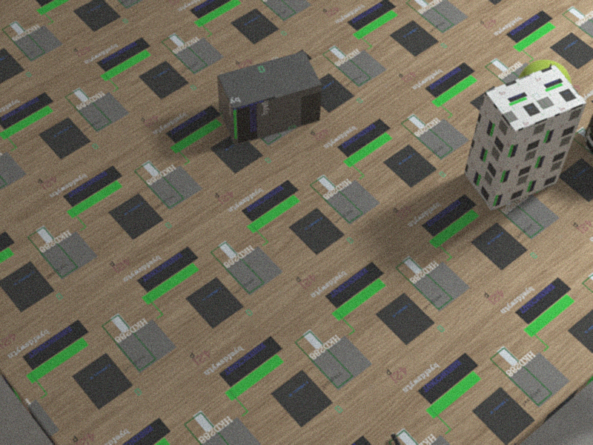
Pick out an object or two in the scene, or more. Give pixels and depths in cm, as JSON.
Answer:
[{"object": "box", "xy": [269, 97], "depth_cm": 136.4}]

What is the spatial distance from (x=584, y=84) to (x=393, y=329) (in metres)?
0.476

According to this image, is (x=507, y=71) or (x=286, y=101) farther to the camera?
(x=507, y=71)

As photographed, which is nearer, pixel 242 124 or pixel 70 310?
pixel 70 310

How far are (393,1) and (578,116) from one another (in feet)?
1.321

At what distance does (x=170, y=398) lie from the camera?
121.1 cm

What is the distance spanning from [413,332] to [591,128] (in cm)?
37.4

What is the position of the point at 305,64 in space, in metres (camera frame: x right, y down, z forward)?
(0.011, -0.205, 1.396)

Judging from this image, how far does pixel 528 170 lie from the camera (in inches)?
52.13

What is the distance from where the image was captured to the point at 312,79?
1.382 meters

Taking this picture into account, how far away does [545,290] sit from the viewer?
1300 millimetres

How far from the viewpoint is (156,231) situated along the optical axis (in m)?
1.335

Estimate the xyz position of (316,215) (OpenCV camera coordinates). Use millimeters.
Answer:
(26, -9, 1354)

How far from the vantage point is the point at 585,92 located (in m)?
1.477

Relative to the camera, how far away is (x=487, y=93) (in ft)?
4.133

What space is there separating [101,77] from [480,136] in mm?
524

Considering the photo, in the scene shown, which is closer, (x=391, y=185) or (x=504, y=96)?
(x=504, y=96)

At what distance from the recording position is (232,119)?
4.516ft
